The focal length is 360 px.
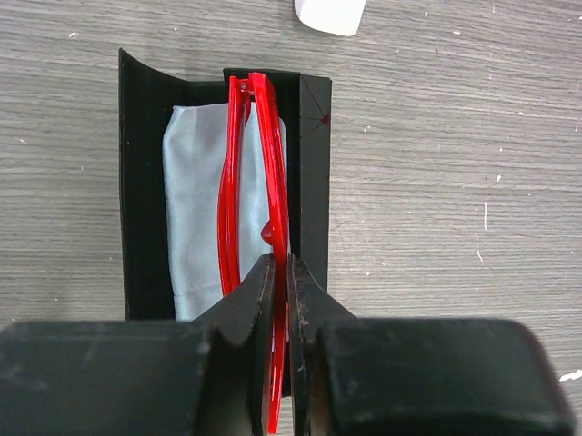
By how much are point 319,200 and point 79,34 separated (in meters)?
0.140

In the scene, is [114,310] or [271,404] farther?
[114,310]

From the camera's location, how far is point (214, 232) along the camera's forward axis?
172 mm

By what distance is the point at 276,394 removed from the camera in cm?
14.1

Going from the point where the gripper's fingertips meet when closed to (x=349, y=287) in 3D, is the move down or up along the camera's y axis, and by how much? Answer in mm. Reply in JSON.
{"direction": "down", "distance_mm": 22}

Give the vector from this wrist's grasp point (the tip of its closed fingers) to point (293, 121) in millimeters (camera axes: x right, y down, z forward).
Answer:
(6, -65, 18)

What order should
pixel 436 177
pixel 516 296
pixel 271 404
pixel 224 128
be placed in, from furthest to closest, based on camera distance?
pixel 516 296 → pixel 436 177 → pixel 224 128 → pixel 271 404

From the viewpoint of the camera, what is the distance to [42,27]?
0.547ft

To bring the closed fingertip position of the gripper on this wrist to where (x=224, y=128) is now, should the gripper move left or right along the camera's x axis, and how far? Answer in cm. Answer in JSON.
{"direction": "left", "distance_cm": 2.7}

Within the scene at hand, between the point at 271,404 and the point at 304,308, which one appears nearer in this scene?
the point at 304,308

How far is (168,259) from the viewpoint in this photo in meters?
0.166

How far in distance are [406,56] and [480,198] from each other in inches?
3.86

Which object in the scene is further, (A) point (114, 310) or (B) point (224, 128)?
(A) point (114, 310)

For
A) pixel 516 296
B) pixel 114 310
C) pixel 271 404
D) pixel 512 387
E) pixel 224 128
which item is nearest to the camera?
pixel 512 387

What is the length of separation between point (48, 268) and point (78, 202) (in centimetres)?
3.9

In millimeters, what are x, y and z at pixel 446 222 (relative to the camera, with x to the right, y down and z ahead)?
(99, 1, 221)

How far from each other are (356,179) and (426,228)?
0.055 metres

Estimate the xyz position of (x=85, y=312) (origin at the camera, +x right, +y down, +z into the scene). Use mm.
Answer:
(-108, 49, 191)

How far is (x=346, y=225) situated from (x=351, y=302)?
0.048 metres

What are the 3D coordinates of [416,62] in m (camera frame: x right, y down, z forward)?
(0.074, -0.091, 0.202)

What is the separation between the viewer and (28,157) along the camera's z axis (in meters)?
0.174

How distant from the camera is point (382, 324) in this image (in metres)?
0.034

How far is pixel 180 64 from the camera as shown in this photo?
7.09 inches

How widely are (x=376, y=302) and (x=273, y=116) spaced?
145 millimetres

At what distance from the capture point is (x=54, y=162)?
177 millimetres

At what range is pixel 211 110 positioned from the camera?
16.4 centimetres

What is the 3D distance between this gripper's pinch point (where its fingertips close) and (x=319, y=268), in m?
0.034
